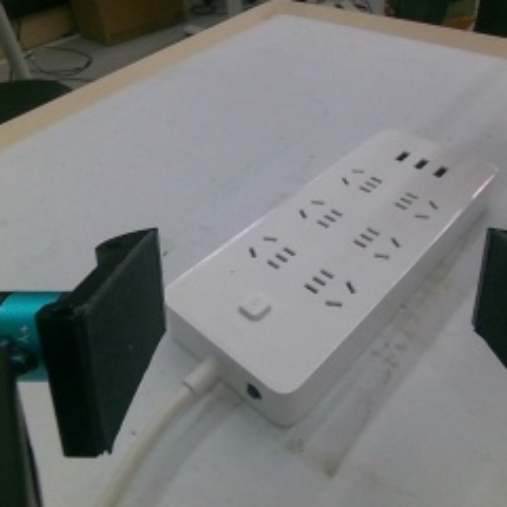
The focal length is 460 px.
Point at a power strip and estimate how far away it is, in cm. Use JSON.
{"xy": [284, 305], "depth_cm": 22.0}
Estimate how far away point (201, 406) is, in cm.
21.4
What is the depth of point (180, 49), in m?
0.54
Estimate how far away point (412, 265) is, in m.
0.24
